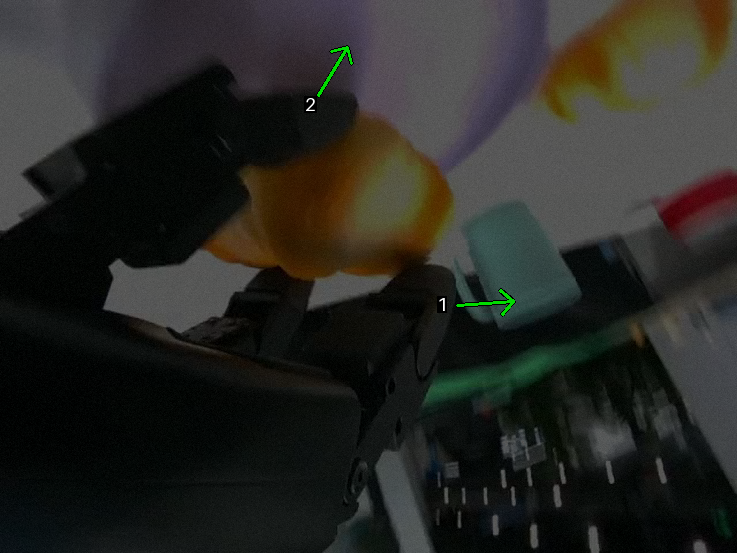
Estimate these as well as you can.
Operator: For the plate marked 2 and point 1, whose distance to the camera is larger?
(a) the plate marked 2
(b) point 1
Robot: b
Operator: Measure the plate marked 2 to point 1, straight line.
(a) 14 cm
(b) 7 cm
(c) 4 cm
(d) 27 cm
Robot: d
